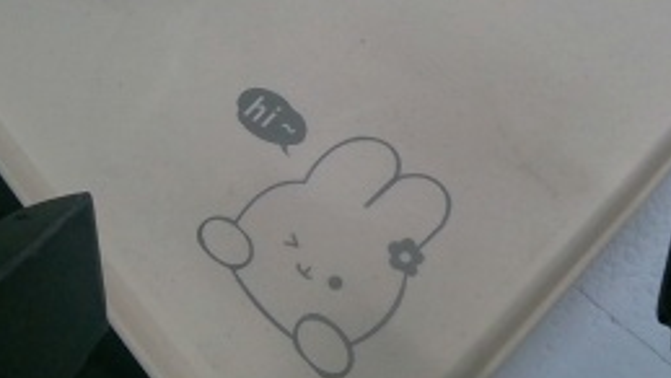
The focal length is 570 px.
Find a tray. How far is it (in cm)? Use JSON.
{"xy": [369, 73], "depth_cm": 21.6}
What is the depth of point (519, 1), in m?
0.228
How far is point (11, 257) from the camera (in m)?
0.067
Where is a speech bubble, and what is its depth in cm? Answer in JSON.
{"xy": [270, 117], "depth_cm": 21.0}
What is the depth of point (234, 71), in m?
0.222
